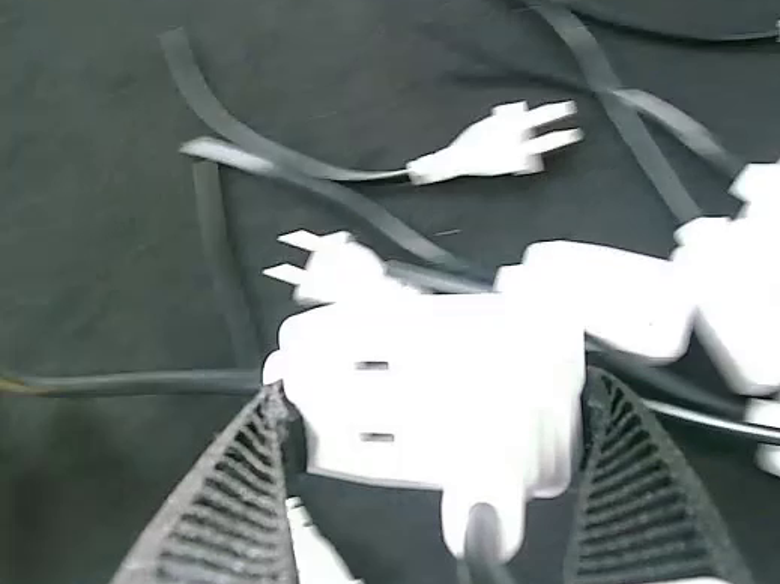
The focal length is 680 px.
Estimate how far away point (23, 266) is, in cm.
27.3
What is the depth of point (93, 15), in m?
0.298
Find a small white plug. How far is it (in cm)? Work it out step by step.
Location: (502, 144)
Edge pixels: (491, 115), (497, 175)
Size in the image = sqrt((497 - 491)^2 + (175 - 115)^2) = 60 px
Actual size: about 2.1 cm
Distance from the camera = focal length * actual size / size in the image = 680 * 2.1 / 60 = 23.8 cm
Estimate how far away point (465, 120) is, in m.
0.256
